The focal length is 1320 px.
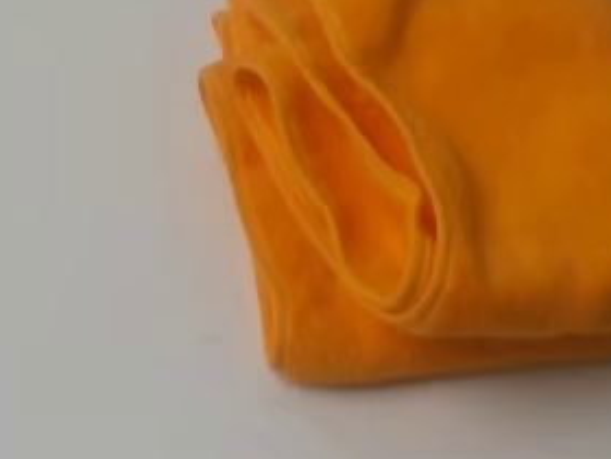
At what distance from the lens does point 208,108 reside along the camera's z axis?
0.538 meters

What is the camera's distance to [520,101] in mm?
504

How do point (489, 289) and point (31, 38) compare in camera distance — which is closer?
point (489, 289)

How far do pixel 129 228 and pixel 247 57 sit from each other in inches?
3.20

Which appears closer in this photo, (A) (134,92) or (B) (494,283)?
(B) (494,283)

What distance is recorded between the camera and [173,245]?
1.699 ft

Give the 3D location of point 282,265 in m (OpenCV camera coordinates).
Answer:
(-0.008, 0.013, 0.486)

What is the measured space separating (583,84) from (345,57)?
8.9cm

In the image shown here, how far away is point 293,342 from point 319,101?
3.62 inches

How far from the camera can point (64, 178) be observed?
528mm

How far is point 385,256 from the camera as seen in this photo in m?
0.465

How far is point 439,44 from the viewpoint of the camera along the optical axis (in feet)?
1.696

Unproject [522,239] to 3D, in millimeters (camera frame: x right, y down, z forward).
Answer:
(72, 3, 461)

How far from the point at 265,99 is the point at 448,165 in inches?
3.26

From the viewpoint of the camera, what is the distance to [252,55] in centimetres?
51.0

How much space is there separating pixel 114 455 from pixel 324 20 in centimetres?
18.3

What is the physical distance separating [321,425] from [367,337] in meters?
0.038

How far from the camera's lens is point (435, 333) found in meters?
0.448

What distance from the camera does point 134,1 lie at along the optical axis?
0.587 meters

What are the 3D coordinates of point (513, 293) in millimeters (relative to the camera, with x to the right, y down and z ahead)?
(67, 21, 448)
